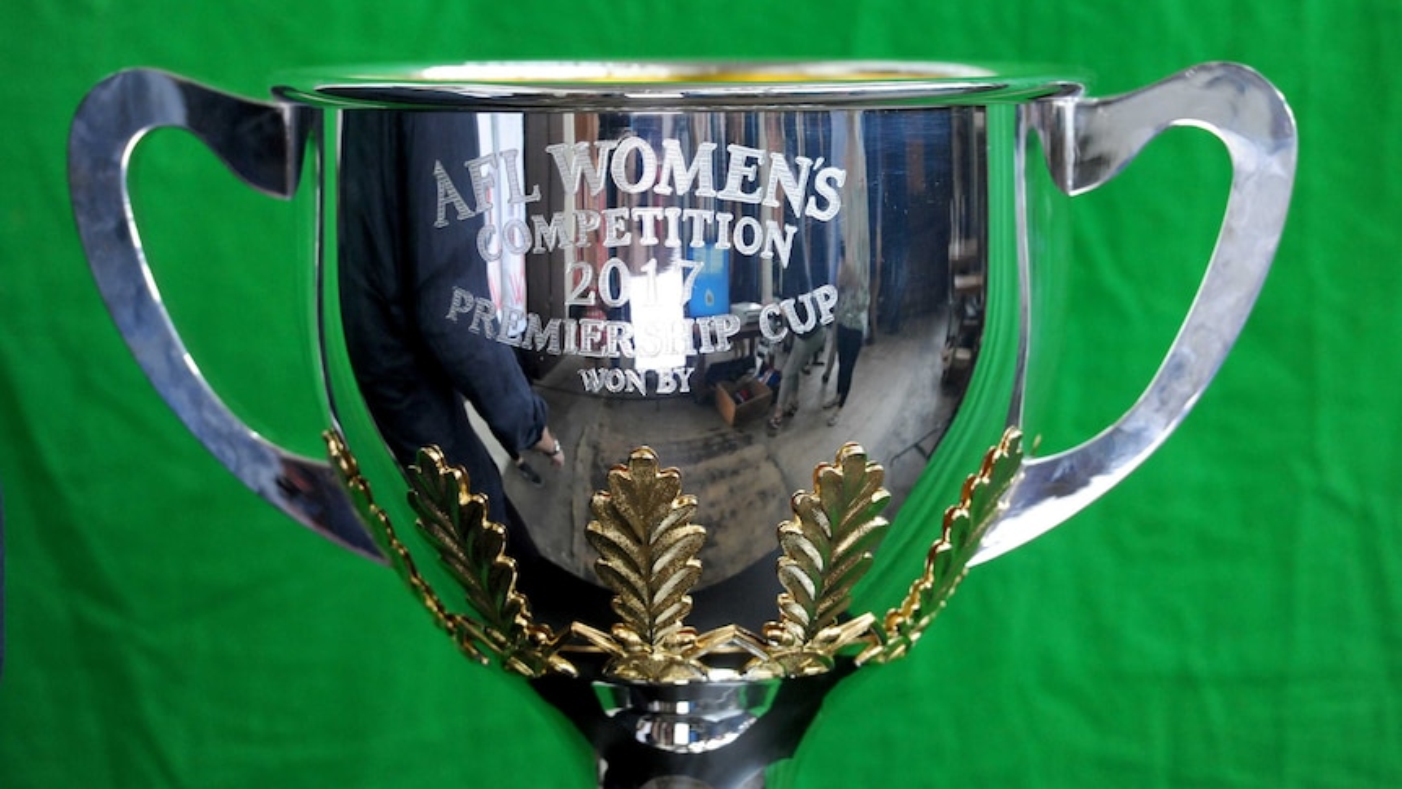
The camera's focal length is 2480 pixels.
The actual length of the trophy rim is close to 20.3 centimeters.
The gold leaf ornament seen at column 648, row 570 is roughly 2.6 centimeters across.
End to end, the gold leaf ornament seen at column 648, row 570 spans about 6.0 centimeters.
